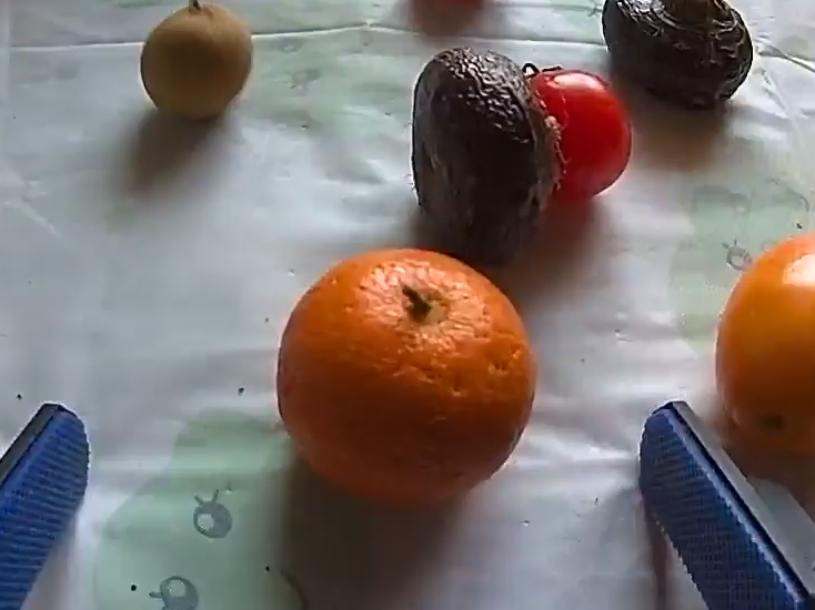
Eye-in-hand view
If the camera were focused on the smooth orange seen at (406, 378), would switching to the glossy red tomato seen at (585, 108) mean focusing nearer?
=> no
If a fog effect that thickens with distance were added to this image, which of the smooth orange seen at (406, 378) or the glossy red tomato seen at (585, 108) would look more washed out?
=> the glossy red tomato
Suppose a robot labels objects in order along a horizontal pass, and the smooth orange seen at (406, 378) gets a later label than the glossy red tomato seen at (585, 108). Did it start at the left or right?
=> right
